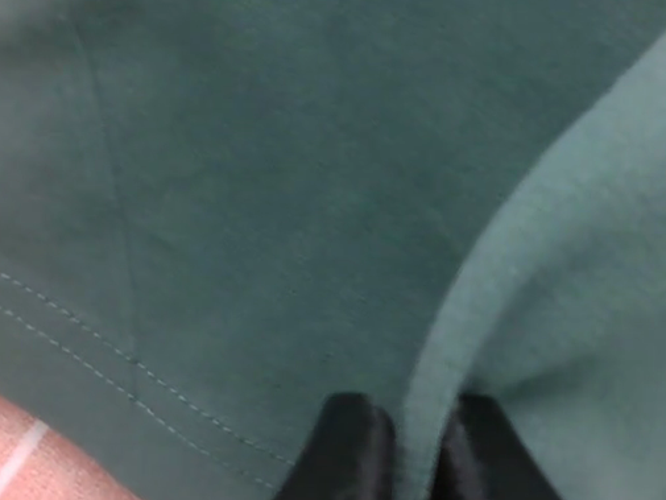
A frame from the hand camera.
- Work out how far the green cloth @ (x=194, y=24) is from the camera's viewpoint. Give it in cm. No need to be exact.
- roughly 19 centimetres
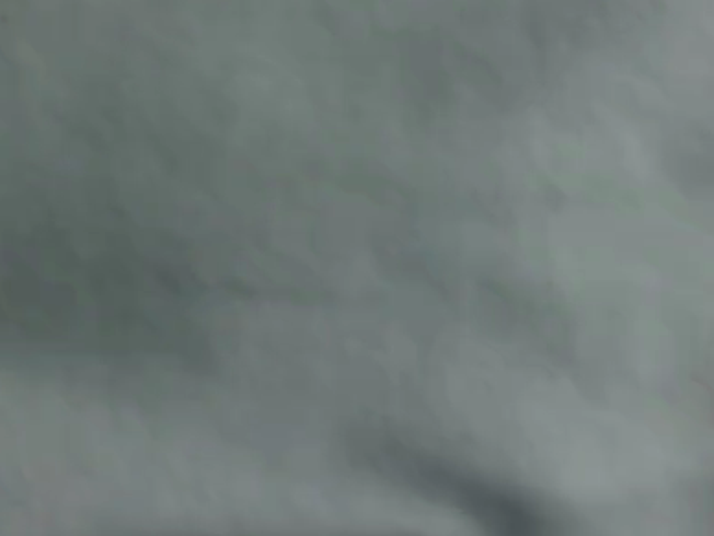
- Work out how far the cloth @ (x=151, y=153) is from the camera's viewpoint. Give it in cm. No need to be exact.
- roughly 12 centimetres
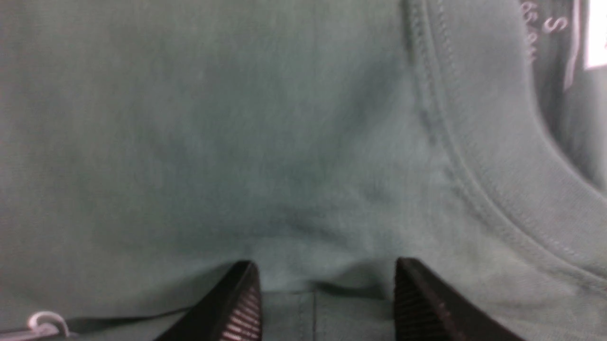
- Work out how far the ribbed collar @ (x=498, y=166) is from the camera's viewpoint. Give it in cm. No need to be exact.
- roughly 13 centimetres
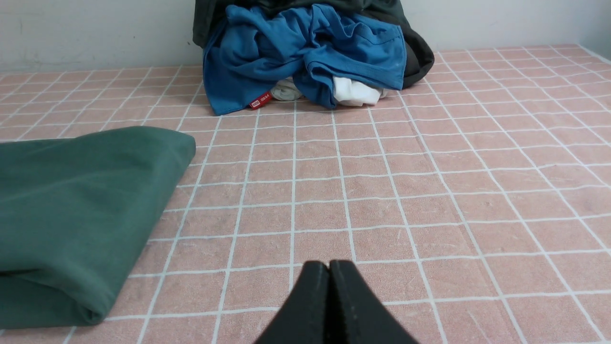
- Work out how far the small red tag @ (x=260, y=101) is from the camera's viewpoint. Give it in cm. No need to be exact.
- roughly 58 centimetres
